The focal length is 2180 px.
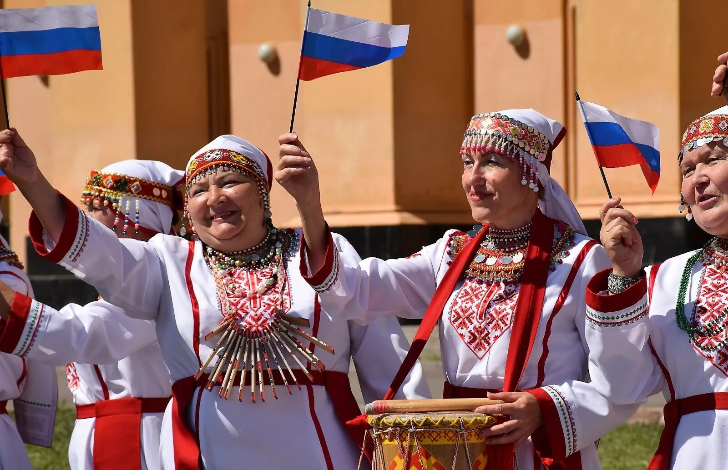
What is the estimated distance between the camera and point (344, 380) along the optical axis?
7.59m

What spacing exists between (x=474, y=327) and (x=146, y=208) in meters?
2.97

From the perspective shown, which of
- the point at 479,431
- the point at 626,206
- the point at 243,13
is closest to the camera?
the point at 479,431

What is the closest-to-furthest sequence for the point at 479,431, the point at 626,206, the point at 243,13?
the point at 479,431
the point at 626,206
the point at 243,13

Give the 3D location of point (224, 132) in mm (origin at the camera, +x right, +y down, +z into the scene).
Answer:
(-1484, -1097, 23163)

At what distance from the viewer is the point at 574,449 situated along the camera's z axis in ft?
22.0

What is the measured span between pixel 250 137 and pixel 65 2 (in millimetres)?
2868

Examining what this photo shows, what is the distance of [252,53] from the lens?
21589mm

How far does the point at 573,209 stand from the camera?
756cm

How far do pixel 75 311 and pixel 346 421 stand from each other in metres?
1.17

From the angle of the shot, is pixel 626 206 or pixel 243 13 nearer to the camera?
pixel 626 206

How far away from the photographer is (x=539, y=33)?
19910 mm

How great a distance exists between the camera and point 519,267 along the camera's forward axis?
7.15 m

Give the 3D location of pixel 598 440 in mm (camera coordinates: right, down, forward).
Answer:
(768, 676, 7144)

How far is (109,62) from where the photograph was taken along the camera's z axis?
21.3m

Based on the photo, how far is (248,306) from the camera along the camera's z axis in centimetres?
748

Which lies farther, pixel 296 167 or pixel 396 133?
pixel 396 133

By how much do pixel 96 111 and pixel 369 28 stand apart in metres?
14.2

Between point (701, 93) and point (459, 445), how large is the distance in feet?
40.6

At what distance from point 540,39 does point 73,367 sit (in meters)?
11.2

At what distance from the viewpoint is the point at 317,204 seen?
6968 mm

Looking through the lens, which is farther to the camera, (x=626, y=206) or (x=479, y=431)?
(x=626, y=206)

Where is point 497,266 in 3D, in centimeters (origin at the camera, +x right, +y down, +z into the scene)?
(44, 10, 725)
